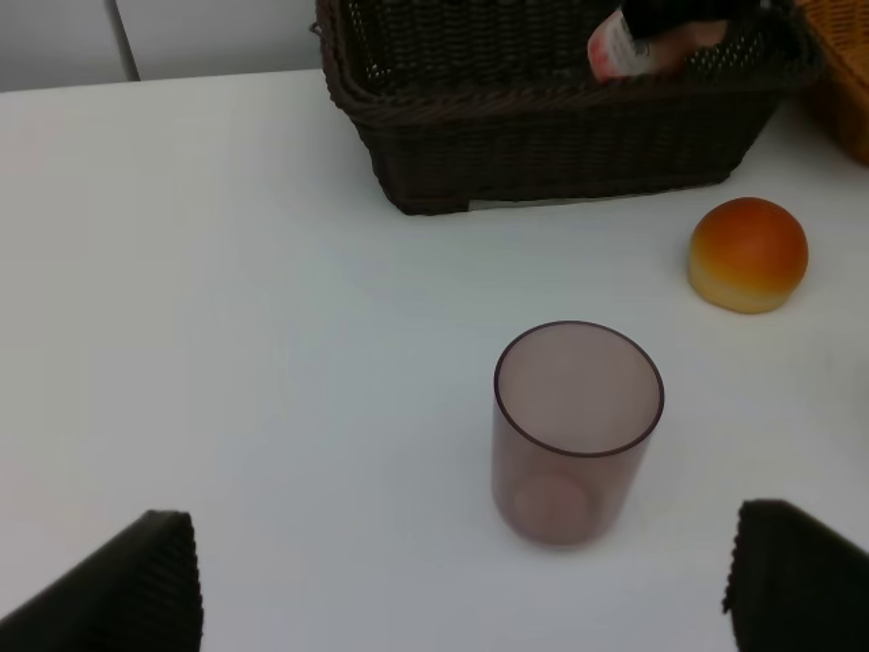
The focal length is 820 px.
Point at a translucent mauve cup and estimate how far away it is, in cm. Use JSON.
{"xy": [577, 428], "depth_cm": 39.4}
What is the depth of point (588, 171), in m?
0.520
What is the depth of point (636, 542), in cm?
39.2
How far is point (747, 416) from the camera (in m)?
0.438
